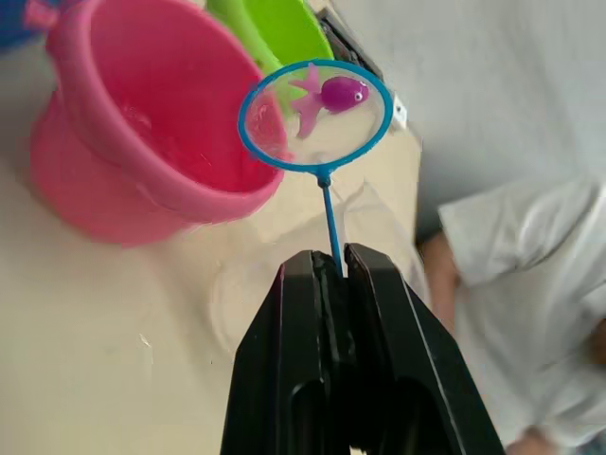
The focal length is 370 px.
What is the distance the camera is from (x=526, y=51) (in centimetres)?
62.4

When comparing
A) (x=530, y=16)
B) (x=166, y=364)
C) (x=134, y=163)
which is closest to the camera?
(x=134, y=163)

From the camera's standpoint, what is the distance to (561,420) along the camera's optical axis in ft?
2.157

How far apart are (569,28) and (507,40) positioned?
0.087 meters

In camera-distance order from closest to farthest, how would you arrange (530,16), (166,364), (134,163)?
(134,163) → (166,364) → (530,16)

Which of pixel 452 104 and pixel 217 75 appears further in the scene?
pixel 452 104

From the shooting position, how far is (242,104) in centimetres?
17.5

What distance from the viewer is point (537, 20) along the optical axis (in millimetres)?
588

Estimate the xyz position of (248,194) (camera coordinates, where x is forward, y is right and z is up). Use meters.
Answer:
(0.175, -0.026, 0.014)

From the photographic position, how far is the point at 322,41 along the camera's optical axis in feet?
1.031

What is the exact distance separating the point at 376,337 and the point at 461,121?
2.564ft

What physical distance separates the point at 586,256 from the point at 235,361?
0.775 meters

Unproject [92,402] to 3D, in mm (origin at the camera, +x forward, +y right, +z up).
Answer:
(164, -95, -80)

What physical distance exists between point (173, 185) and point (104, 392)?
105mm

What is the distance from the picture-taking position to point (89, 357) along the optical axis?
170 millimetres

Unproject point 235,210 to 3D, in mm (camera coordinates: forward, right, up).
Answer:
(168, -30, 6)

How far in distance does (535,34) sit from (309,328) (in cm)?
74.0

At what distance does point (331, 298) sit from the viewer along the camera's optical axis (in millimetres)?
76

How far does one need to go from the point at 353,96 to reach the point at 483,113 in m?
0.658

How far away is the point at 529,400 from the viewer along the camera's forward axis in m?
0.672

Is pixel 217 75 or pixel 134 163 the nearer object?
pixel 134 163

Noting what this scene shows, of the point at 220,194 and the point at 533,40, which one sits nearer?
the point at 220,194

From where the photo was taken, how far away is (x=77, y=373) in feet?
0.538
